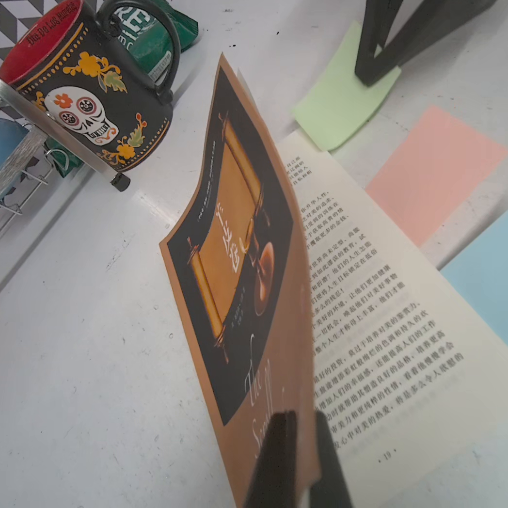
Input: Across the image, toward the green sticky note located at [341, 103], which way does the pink sticky note located at [444, 159] need to go? Left or right?
Output: Left
Input: Which way across the photo must the skull-patterned mug be dragged so that it reaches the pink sticky note located at [444, 159]? Answer right or left.
Output: Right
Input: Is the pink sticky note located at [444, 159] too wide to go between the gripper's fingers at their full opening of 3 centimeters?
Output: Yes
Input: The pink sticky note located at [444, 159] doesn't move. Which direction in the frame, up or down, does the skull-patterned mug have to travel to reach it?
Output: Down
